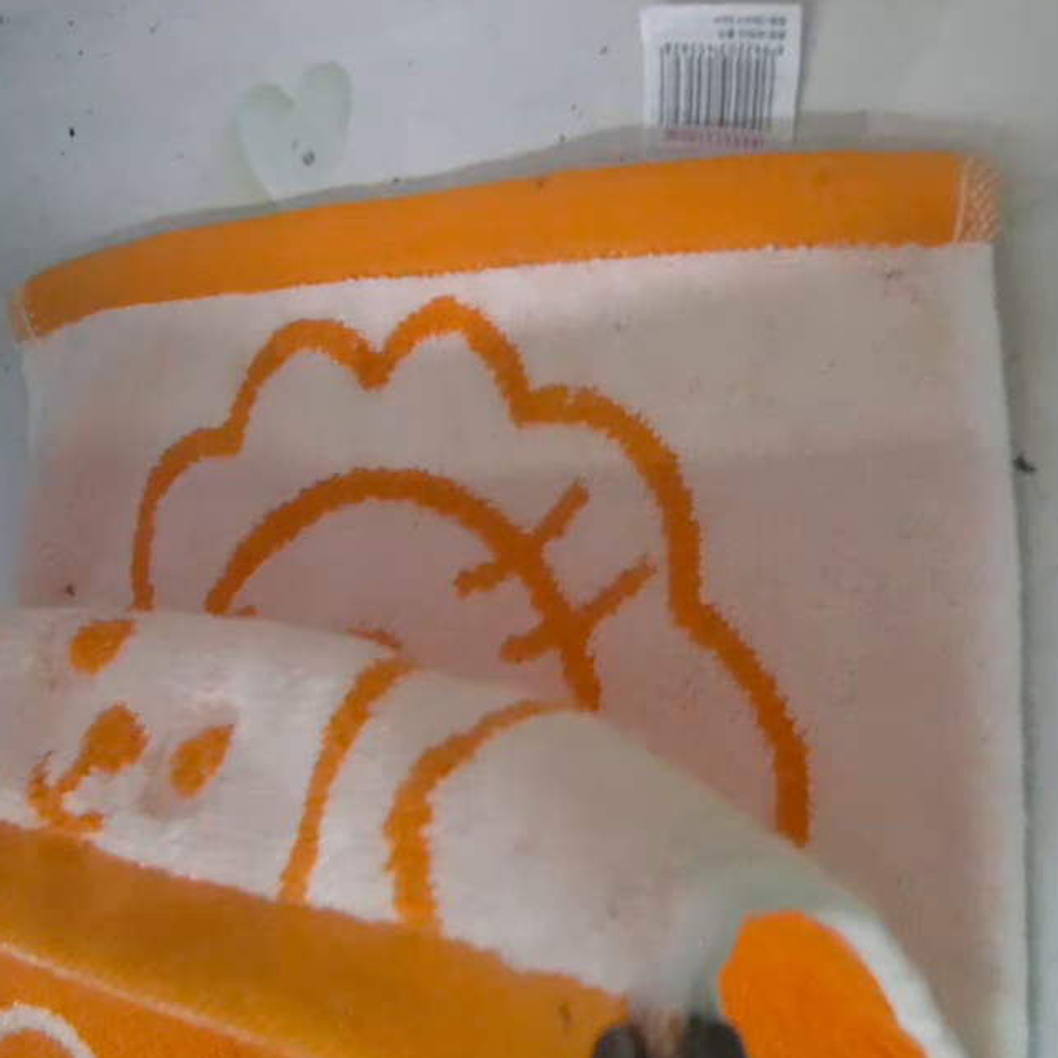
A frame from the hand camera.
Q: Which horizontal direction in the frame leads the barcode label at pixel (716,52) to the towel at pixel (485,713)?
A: left
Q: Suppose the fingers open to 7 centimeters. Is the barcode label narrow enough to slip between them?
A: yes
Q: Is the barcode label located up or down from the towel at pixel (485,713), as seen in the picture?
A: up
